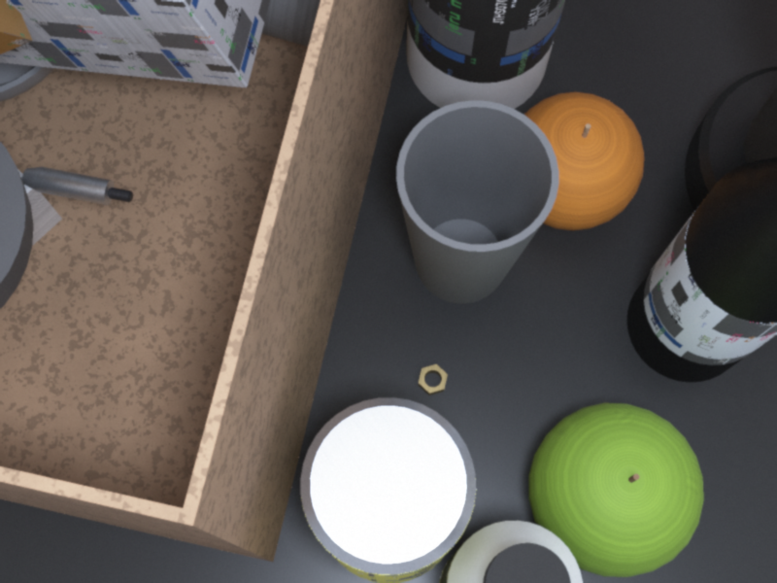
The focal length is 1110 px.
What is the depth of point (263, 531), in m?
0.467
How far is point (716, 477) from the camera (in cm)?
53.4
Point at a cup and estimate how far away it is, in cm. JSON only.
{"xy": [473, 194], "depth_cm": 54.0}
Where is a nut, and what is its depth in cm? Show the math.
Pixel: (432, 370)
Edge pixels: (428, 395), (436, 364)
Apparent size = sqrt((436 - 428)**2 + (395 - 364)**2) = 32 px
Real size ~ 1.5 cm
Distance = focal length * real size / apparent size = 1110 * 1.5 / 32 = 52.0 cm
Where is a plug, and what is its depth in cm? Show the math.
Pixel: (74, 186)
Edge pixels: (22, 175), (132, 197)
Apparent size = sqrt((132 - 22)**2 + (197 - 175)**2) = 112 px
Real size ~ 5.2 cm
Distance = focal length * real size / apparent size = 1110 * 5.2 / 112 = 51.5 cm
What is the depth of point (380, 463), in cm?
41.5
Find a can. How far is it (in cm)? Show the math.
Pixel: (388, 489)
Edge pixels: (325, 424), (450, 548)
Apparent size = sqrt((450 - 325)**2 + (548 - 424)**2) = 176 px
Real size ~ 6.5 cm
Distance = focal length * real size / apparent size = 1110 * 6.5 / 176 = 41.0 cm
